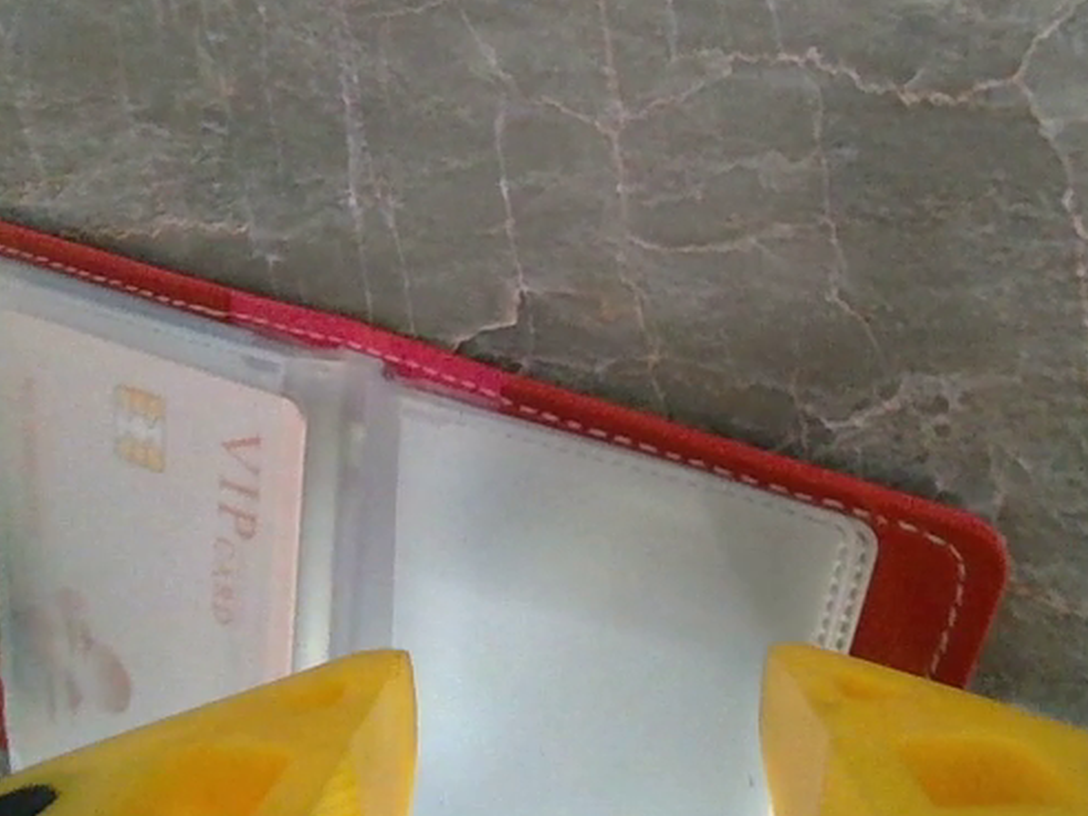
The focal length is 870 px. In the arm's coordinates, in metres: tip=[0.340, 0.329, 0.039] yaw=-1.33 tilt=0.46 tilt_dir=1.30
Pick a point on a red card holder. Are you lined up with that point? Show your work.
Red card holder: pixel (938, 576)
Spot straight below the gripper: (634, 615)
Gap right in the image ≈ 0.034 m
Gap up in the image ≈ 0.010 m
Image right, in the arm's axes = (cos(yaw), sin(yaw)) = (cos(-1.33), sin(-1.33)) = (0.238, -0.971)
Image up, in the arm's axes = (-sin(yaw), cos(yaw)) = (0.971, 0.238)
Move = gap right × image right + gap up × image up = 0.034 × (0.238, -0.971) + 0.010 × (0.971, 0.238) = (0.018, -0.031) m
New position = tip + move = (0.340, 0.329) + (0.018, -0.031) = (0.358, 0.298) m
Distance to move = √(0.018² + (-0.031)²) = 0.036 m
Lined up (within 0.02 m)? 0.036 ≥ 0.02, so no
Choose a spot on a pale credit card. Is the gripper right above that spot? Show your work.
Pale credit card: pixel (142, 472)
Spot straight below the gripper: (634, 615)
Gap right in the image ≈ -0.074 m
Gap up in the image ≈ 0.010 m
Image right, in the arm's axes = (cos(yaw), sin(yaw)) = (cos(-1.33), sin(-1.33)) = (0.238, -0.971)
Image up, in the arm's axes = (-sin(yaw), cos(yaw)) = (0.971, 0.238)
Move = gap right × image right + gap up × image up = -0.074 × (0.238, -0.971) + 0.010 × (0.971, 0.238) = (-0.008, 0.074) m
New position = tip + move = (0.340, 0.329) + (-0.008, 0.074) = (0.332, 0.403) m
Distance to move = √((-0.008)² + 0.074²) = 0.074 m
Lined up (within 0.02 m)? 0.074 ≥ 0.02, so no
